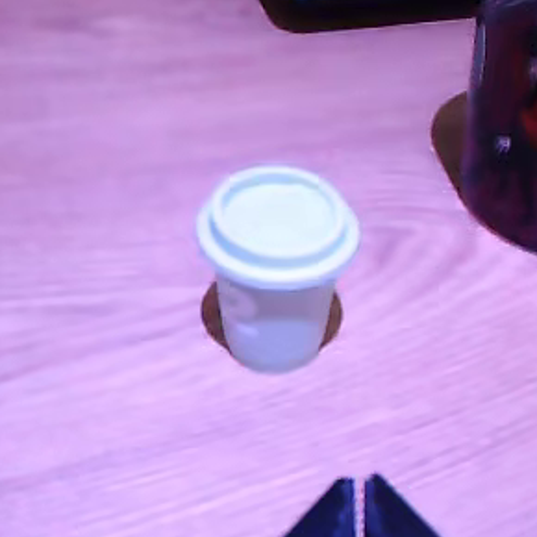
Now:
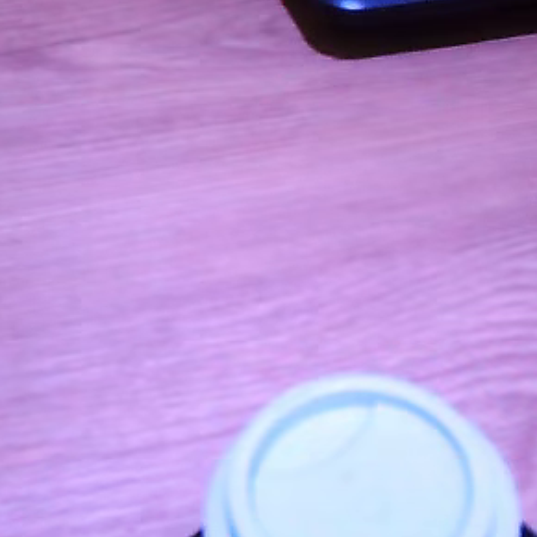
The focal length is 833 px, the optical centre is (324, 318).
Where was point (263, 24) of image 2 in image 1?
[239, 9]
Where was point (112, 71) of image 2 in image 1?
[130, 35]
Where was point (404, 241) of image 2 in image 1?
[323, 143]
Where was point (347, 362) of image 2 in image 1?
hidden
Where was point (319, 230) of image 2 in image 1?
[266, 134]
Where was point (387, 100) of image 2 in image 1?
[324, 60]
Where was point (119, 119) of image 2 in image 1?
[134, 65]
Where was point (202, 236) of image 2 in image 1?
[187, 135]
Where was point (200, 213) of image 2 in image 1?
[187, 122]
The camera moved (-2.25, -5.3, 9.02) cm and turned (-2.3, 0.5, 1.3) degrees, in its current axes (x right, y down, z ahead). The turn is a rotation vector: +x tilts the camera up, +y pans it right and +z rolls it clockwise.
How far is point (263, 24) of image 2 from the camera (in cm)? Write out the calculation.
Same point in image 1: (239, 9)
Lens distortion: small
Corrected for the turn = (239, 9) rotated by (2.3, -0.5, -1.3) degrees = (223, -28)
Shift in y = -28 - 24 = -52 px
Pixels from centre = -28 - 318 = -346 px
Depth = (focal length × move down - pixels from centre × move ahead) / shift = (833 × (-5.3) - (-346) × 9.02) / (-52) = (-4414.9 - (-3120.92)) / (-52) = -1293.98 / (-52) = 24.9 cm
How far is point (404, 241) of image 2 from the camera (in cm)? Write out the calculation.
Same point in image 1: (323, 143)
Lens distortion: small
Corrected for the turn = (323, 143) rotated by (2.3, -0.5, -1.3) degrees = (311, 108)
Shift in y = 108 - 241 = -133 px
Pixels from centre = 108 - 318 = -210 px
Depth = (focal length × move down - pixels from centre × move ahead) / shift = (833 × (-5.3) - (-210) × 9.02) / (-133) = (-4414.9 - (-1894.2)) / (-133) = -2520.7 / (-133) = 19.0 cm
